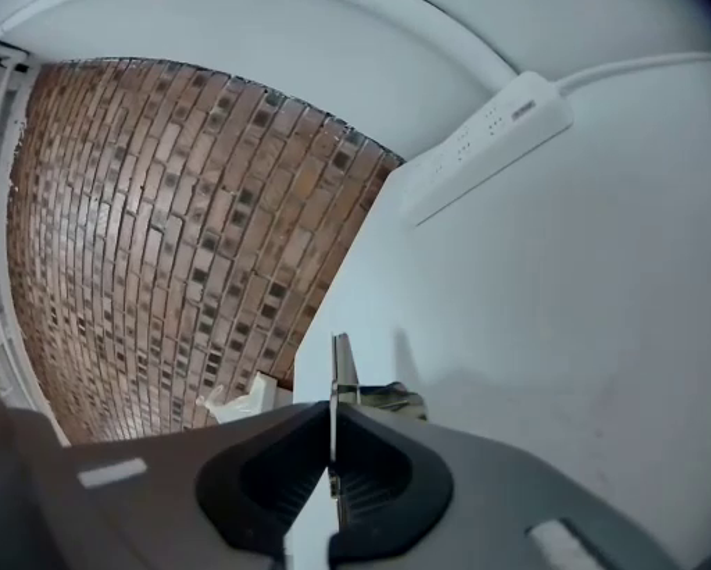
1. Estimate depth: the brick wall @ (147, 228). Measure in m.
0.449m
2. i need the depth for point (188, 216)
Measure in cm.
47.3cm
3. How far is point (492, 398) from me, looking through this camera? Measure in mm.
106mm
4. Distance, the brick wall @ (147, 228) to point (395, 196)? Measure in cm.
69.2cm
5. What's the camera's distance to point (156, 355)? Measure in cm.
56.9cm
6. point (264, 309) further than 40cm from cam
Yep
